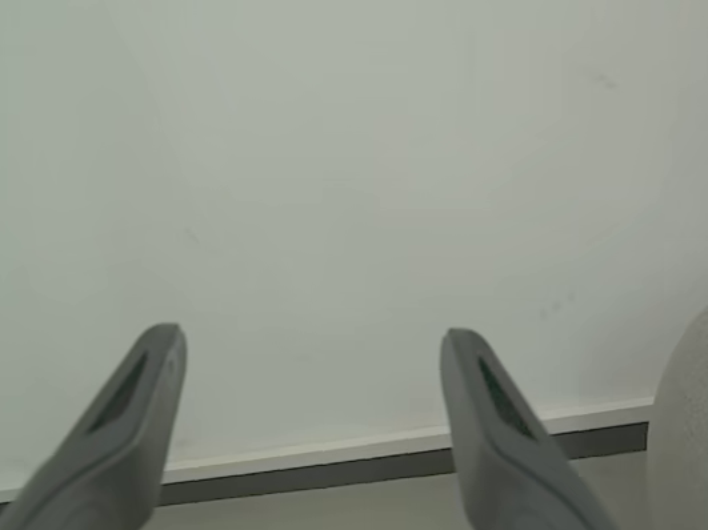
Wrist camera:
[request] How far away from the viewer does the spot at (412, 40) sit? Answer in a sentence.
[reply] The spot at (412, 40) sits 59.8 cm from the camera.
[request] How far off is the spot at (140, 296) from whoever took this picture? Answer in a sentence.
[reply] Relative to the camera, the spot at (140, 296) sits at a depth of 74.1 cm.
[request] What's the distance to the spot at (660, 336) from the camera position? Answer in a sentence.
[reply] From the viewpoint of this photo, the spot at (660, 336) is 69.6 cm away.
